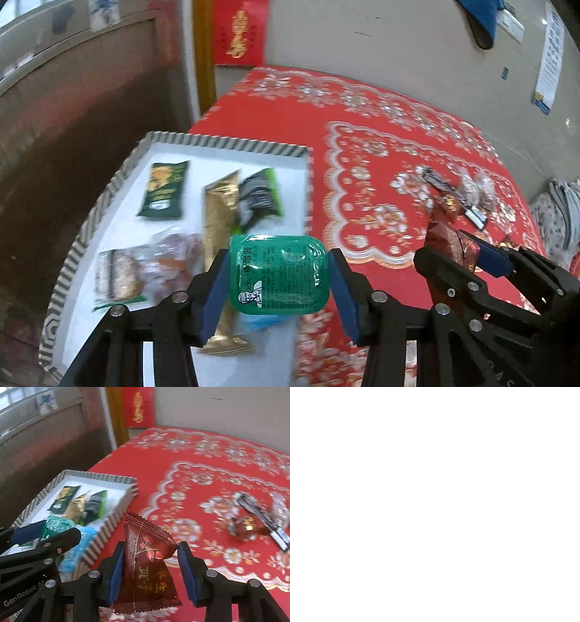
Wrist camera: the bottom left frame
Question: Distance of the dark red packet at pixel (x=150, y=565) relative to the red-clothed counter at pixel (x=232, y=465)?
Answer: Around 39 cm.

Question: Distance of point (x=248, y=542) relative to point (x=182, y=397)?
Answer: Around 62 cm.

Question: Distance of point (x=219, y=495) relative to point (x=170, y=615)?
Answer: Around 24 cm.

Question: Distance of point (x=253, y=495) relative to point (x=133, y=456)?
Answer: Around 35 cm.

Question: Camera distance of the red-clothed counter at pixel (x=232, y=465)?
Answer: Around 36 cm.

